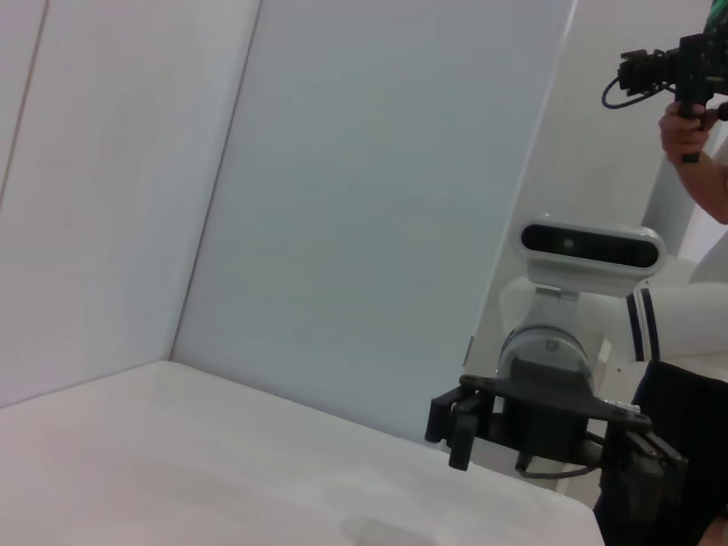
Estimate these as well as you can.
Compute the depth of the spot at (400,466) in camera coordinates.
Around 80 centimetres
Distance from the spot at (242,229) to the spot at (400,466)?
Around 37 centimetres
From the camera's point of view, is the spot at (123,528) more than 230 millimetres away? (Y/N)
Y
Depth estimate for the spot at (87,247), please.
Around 69 centimetres
